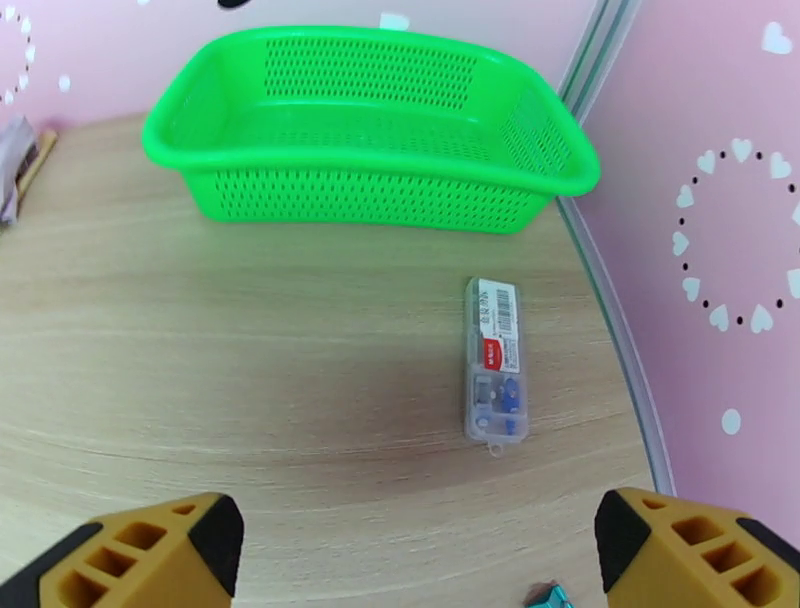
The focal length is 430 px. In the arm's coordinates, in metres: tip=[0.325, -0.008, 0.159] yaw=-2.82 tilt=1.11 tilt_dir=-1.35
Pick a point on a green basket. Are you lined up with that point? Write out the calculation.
Green basket: pixel (306, 123)
Going straight down, the gripper lands at: (365, 552)
Offset right in the picture ≈ -0.095 m
Offset up in the picture ≈ 0.393 m
Picture right, in the arm's axes = (cos(yaw), sin(yaw)) = (cos(-2.82), sin(-2.82)) = (-0.949, -0.316)
Picture up, in the arm's axes = (-sin(yaw), cos(yaw)) = (0.316, -0.949)
Move = offset right × picture right + offset up × picture up = -0.095 × (-0.949, -0.316) + 0.393 × (0.316, -0.949) = (0.214, -0.343) m
Goal = tip + move = (0.325, -0.008) + (0.214, -0.343) = (0.539, -0.351) m
Length of the move = √(0.214² + (-0.343)²) = 0.404 m
Lined up (within 0.02 m)? 0.404 ≥ 0.02, so no
